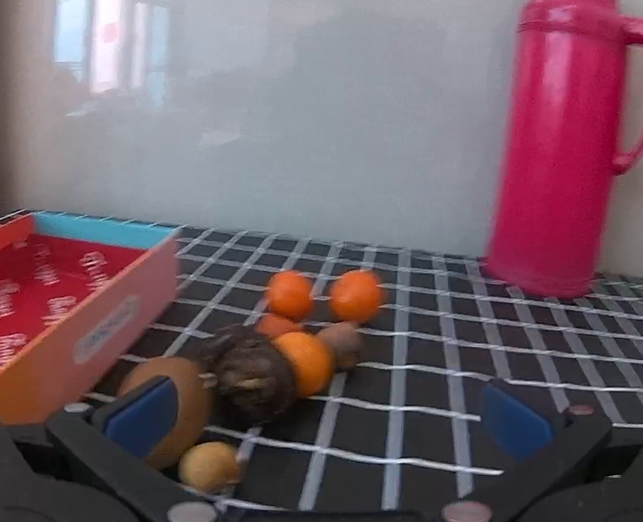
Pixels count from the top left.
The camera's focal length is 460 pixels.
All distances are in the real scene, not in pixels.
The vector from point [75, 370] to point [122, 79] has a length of 473 mm.
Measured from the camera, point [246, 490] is 206 mm away.
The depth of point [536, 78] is 411 mm.
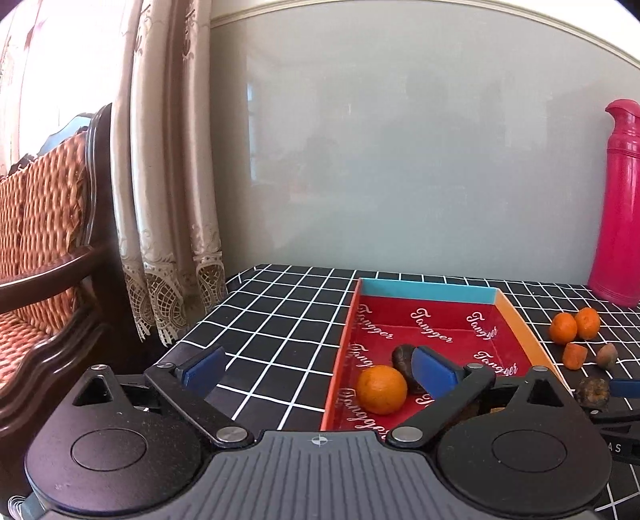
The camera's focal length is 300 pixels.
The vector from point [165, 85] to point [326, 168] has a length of 351 mm.
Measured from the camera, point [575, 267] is 446 mm away.
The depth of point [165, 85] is 412 mm.
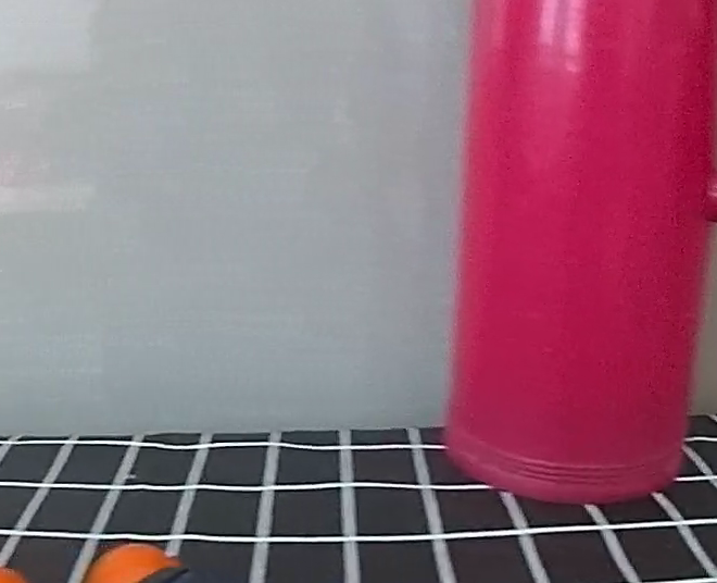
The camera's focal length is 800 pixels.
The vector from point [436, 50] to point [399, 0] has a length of 36 mm.
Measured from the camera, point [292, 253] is 468 mm away.
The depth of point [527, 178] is 368 mm.
